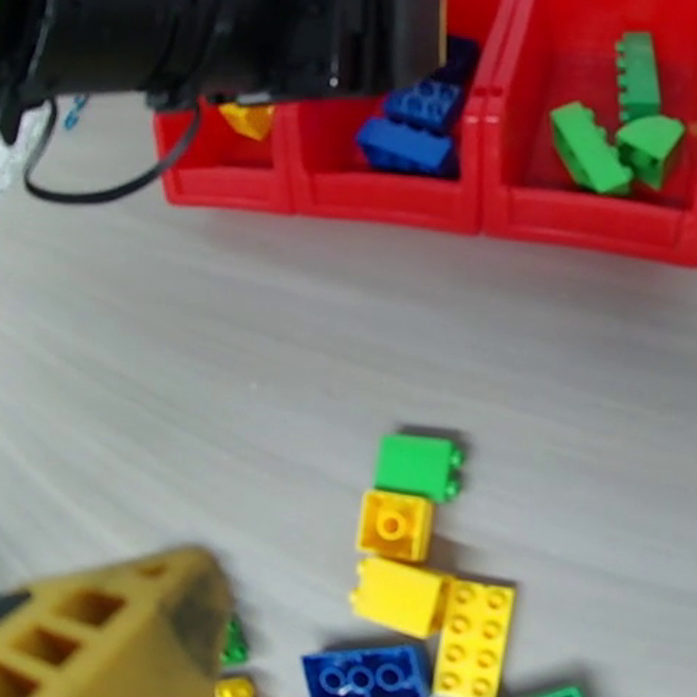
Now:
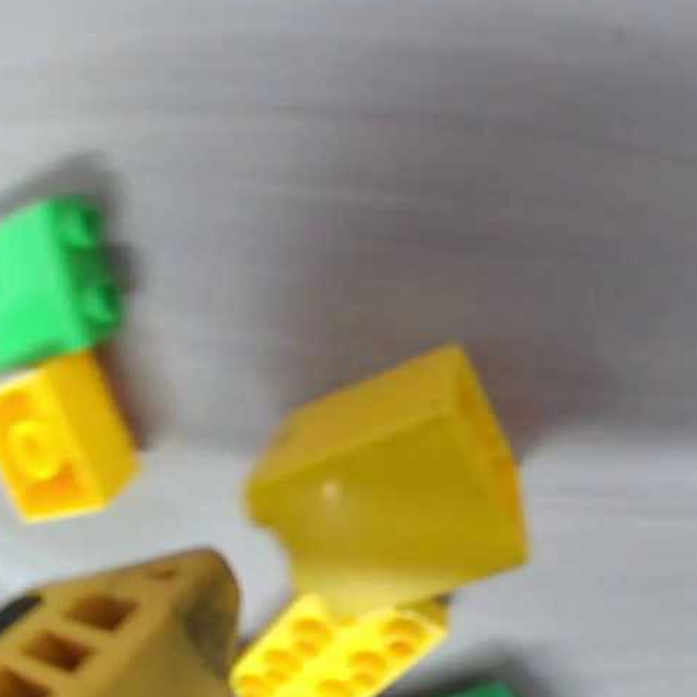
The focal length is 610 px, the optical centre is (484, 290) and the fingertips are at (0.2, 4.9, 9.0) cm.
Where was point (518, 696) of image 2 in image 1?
out of view
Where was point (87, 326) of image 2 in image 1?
[443, 494]
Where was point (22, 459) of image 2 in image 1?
[381, 526]
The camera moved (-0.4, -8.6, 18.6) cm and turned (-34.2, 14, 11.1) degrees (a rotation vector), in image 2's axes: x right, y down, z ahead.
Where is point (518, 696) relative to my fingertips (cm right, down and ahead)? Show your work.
Same point in image 1: out of view, so can't triangulate
Estimated depth ≈ 13.7 cm
Right of the camera ≈ 0.9 cm
Down from the camera ≈ 11.1 cm
From the fingertips = (right, down, depth) - fingertips = (0.9, 11.1, 13.7) - (0.2, 4.9, 9.0) = (0.7, 6.2, 4.7) cm
Would closing now pinch that exact spot? no
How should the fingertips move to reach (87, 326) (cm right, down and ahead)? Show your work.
Same point in image 1: (443, 494)
Lens distortion: too large to triangulate
Estimated depth ≈ 10.1 cm
Right of the camera ≈ -8.0 cm
Down from the camera ≈ 0.7 cm
From the fingertips = (right, down, depth) - fingertips = (-8.0, 0.7, 10.1) - (0.2, 4.9, 9.0) = (-8.2, -4.2, 1.1) cm
Would closing now pinch that exact spot? no
